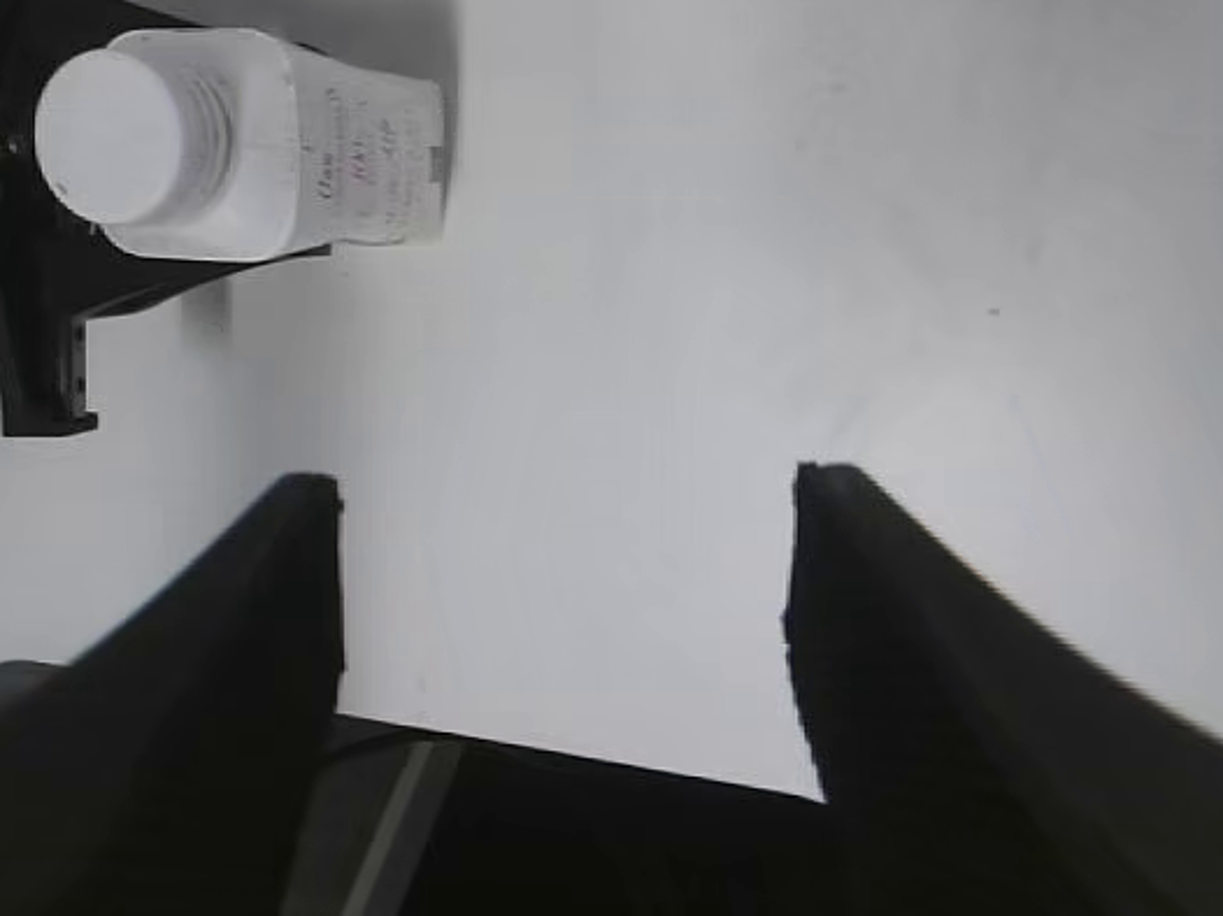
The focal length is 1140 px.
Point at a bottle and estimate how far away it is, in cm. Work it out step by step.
Position in the image: (282, 149)
Edge pixels: (240, 29), (240, 261)
Size in the image = 261 - 29 = 232 px
Physical size: about 5.9 cm
Distance = focal length * physical size / size in the image = 1140 * 5.9 / 232 = 29.0 cm
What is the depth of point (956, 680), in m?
0.079
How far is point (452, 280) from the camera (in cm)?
37.1
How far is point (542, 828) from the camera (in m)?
0.375
